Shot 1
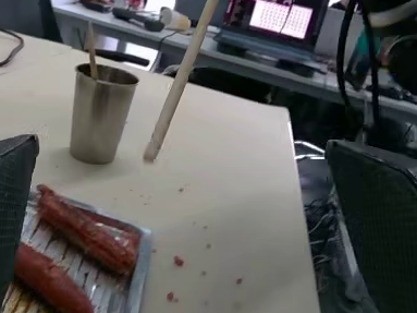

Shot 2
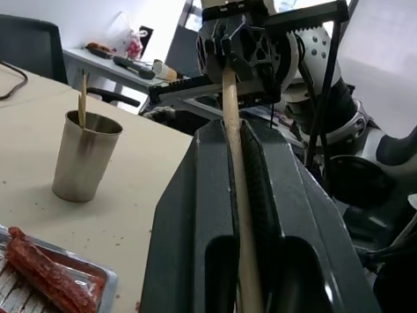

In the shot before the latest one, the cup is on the left.
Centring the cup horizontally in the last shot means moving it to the right.
